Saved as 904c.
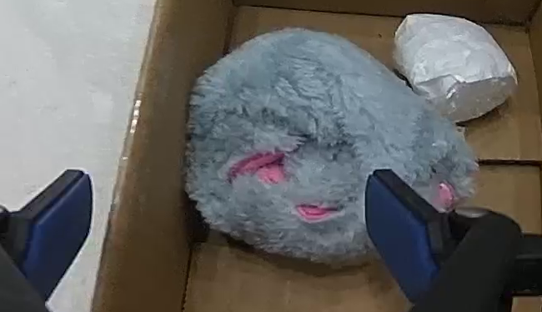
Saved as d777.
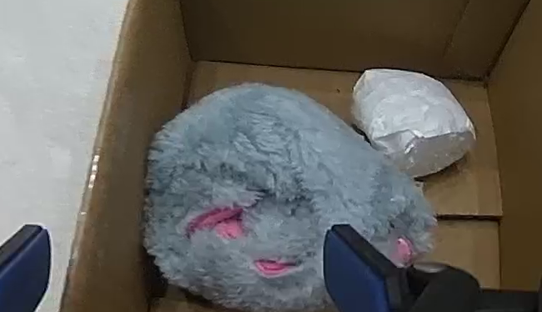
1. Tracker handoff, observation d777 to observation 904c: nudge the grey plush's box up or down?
Up.
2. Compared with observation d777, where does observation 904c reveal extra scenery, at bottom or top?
Bottom.
